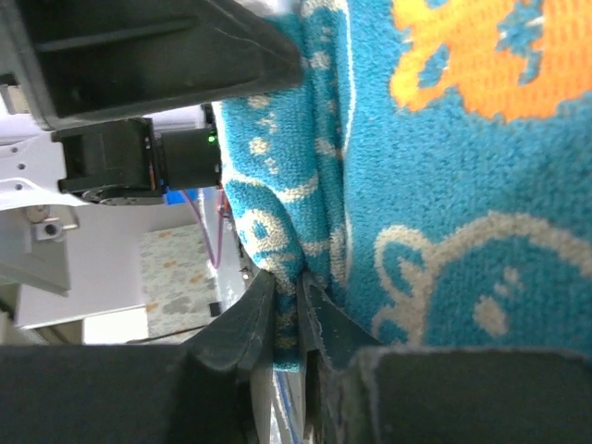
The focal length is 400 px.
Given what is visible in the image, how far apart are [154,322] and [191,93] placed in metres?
2.132

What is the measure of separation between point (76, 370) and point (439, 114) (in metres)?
0.081

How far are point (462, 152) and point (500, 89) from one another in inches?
0.54

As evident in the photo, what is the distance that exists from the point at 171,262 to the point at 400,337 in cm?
223.6

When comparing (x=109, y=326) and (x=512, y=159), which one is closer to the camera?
(x=512, y=159)

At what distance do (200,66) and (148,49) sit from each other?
0.019m

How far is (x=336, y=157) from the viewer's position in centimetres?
12.9

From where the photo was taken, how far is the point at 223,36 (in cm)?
12.6

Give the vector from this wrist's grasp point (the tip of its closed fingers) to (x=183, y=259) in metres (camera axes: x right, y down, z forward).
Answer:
(-0.624, 0.190, 2.073)

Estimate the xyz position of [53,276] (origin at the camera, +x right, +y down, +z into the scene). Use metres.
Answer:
(-0.560, 0.125, 0.907)

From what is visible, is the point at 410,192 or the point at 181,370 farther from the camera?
the point at 410,192

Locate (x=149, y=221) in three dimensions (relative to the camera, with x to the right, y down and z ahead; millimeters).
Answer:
(-850, -2, 2305)

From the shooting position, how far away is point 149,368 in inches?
1.26

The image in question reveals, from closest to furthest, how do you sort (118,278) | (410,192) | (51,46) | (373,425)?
(373,425)
(410,192)
(51,46)
(118,278)

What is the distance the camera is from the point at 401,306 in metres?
0.101

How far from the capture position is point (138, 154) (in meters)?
0.376

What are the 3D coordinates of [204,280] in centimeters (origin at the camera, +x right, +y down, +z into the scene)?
(-49.8, 32.1, 217.8)

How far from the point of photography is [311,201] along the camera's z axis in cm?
12.8

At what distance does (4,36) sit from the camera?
0.406 feet

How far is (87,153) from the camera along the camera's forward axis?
14.23 inches

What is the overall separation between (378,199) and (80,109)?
0.103 meters

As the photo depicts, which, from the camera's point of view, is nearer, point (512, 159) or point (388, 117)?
point (512, 159)

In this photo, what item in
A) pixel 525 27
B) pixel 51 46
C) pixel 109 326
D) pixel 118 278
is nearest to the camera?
pixel 525 27

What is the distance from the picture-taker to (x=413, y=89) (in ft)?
0.308

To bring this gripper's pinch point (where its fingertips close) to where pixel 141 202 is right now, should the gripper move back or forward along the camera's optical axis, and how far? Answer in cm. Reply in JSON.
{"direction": "forward", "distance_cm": 25.0}

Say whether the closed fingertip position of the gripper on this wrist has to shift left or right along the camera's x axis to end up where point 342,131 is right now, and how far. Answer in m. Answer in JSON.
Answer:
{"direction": "right", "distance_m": 0.018}

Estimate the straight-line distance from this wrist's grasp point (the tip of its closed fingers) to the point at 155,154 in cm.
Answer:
29.6
